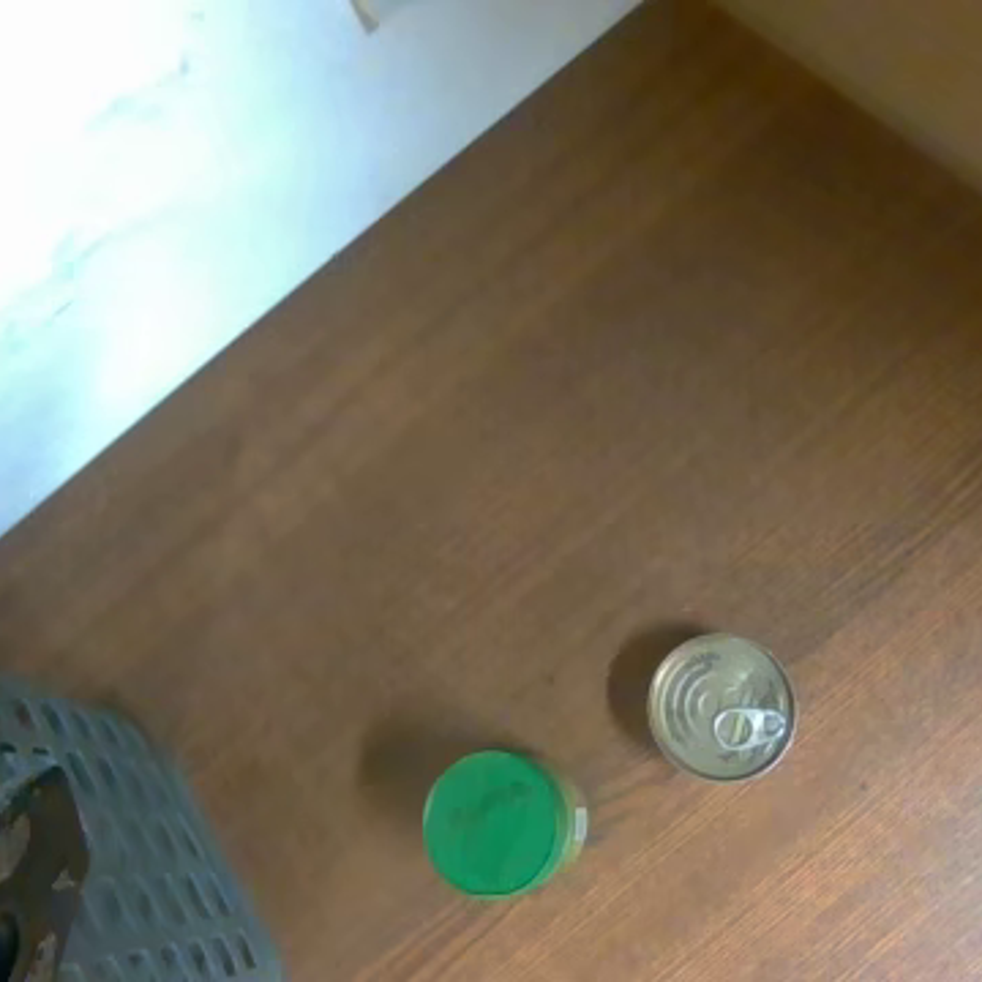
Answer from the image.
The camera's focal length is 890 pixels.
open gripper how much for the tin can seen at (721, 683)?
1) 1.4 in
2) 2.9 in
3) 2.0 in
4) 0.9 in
2) 2.9 in
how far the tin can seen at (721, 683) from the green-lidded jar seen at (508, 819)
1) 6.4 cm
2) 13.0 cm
2) 13.0 cm
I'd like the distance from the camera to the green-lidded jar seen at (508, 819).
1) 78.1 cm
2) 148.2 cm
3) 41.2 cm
3) 41.2 cm
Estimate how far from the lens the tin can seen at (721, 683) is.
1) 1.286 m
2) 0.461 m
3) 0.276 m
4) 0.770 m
2) 0.461 m
